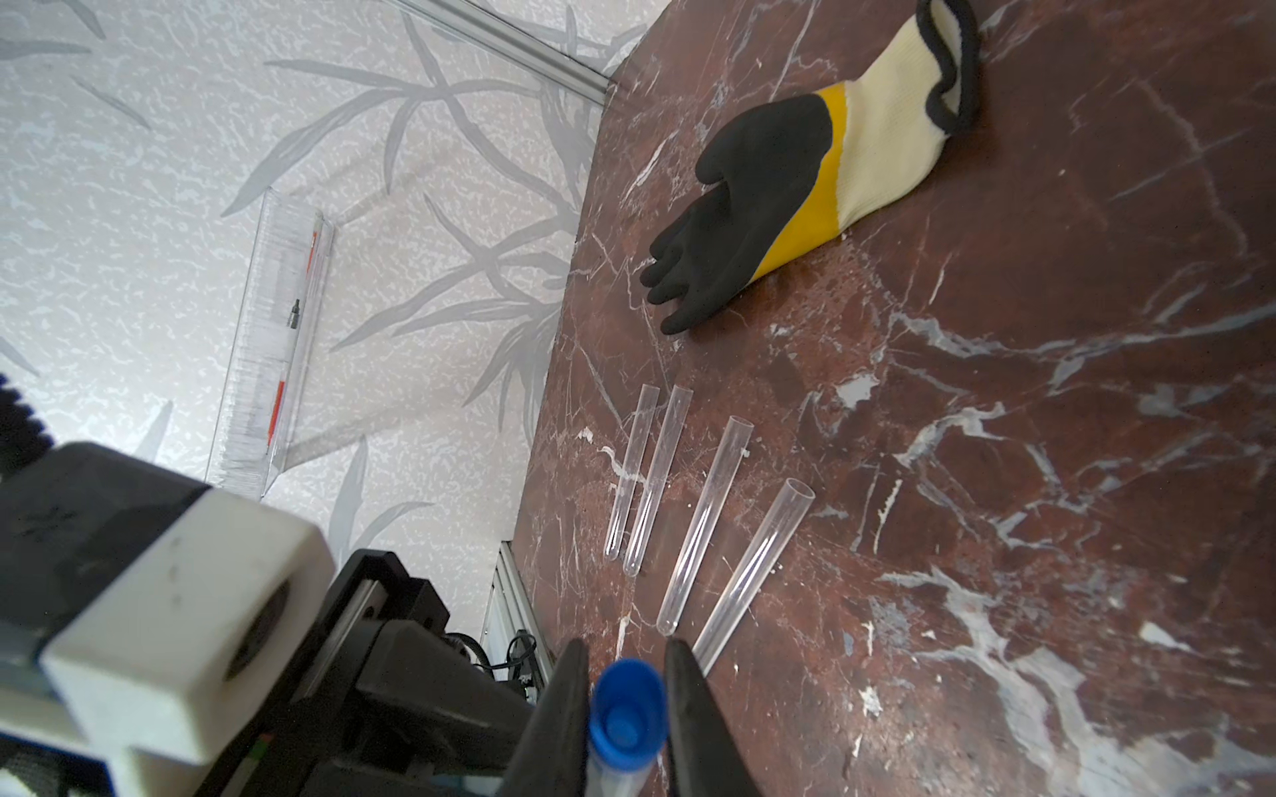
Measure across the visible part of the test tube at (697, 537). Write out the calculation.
Physical span ≈ 15.5 cm
Edge pixels: (661, 633), (743, 419)
Span in the image = √((743 − 661)² + (633 − 419)²) = 229 px
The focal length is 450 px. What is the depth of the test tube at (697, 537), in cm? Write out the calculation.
Depth = focal length × physical span / span in the image = 450 × 15.5 / 229 = 30.5 cm
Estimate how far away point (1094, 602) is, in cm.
13.3
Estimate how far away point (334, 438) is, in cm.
66.7
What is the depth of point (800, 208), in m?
0.241
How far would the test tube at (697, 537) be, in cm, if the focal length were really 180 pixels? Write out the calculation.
Depth = focal length × physical span / span in the image = 180 × 15.5 / 229 = 12.2 cm
